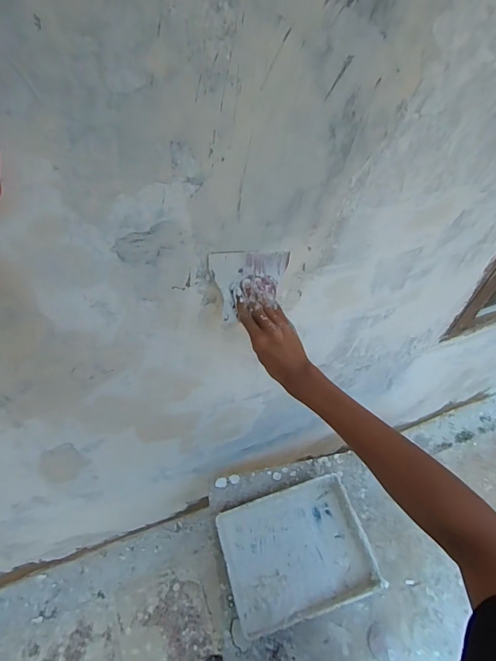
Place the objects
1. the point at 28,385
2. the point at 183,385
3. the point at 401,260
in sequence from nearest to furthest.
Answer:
1. the point at 28,385
2. the point at 401,260
3. the point at 183,385

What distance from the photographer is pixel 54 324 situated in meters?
0.508

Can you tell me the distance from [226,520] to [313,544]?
0.790 feet

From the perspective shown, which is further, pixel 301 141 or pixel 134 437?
pixel 134 437

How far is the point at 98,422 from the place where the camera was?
2.390 feet

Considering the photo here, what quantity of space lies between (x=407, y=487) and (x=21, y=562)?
1.416 metres

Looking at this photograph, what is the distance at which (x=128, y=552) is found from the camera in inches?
57.70

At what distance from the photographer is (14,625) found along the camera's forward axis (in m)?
1.362

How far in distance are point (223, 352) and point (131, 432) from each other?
1.019 feet

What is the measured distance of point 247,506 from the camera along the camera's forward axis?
1013 millimetres

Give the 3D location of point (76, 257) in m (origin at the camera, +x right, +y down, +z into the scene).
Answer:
(-0.204, -0.087, 0.439)

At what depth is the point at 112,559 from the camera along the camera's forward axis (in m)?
1.457

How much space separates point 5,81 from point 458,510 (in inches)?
22.37

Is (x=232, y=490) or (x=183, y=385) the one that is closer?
(x=183, y=385)

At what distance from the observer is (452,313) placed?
946 millimetres

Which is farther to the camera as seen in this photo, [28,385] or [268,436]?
[268,436]

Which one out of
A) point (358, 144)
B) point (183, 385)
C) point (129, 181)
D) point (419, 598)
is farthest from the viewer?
point (419, 598)

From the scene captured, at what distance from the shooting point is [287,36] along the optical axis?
1.104ft

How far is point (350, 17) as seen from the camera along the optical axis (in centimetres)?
34.2

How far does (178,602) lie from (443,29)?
1.737 m

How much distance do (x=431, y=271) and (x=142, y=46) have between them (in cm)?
63.5

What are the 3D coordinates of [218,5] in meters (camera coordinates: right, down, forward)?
(-0.025, -0.268, 0.304)

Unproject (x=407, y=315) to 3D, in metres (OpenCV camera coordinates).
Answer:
(0.365, -0.035, 0.842)
